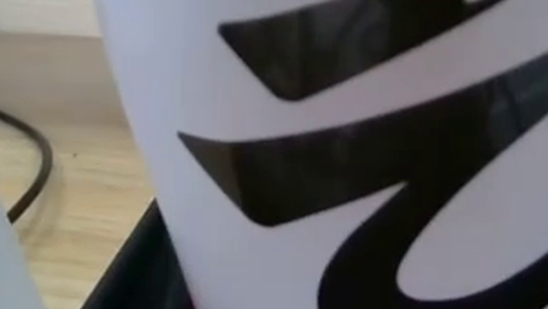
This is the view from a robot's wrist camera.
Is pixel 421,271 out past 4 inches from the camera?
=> no
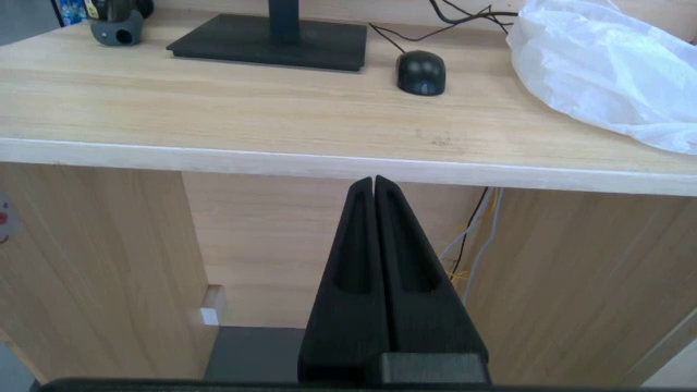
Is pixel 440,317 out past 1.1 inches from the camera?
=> yes
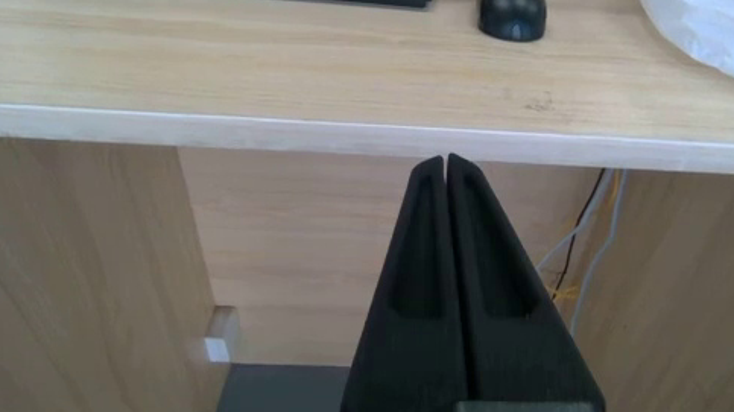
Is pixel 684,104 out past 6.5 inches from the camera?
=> yes
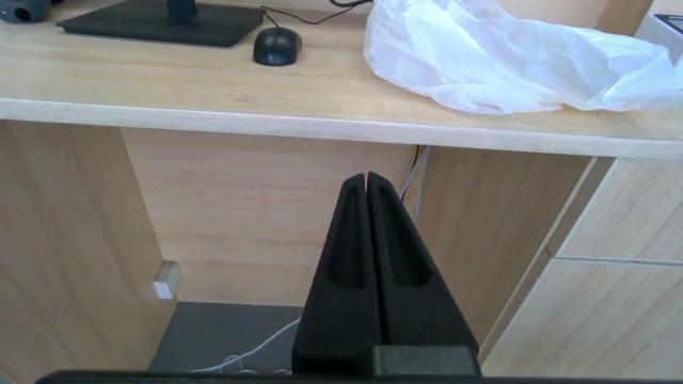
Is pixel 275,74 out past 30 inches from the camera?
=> no
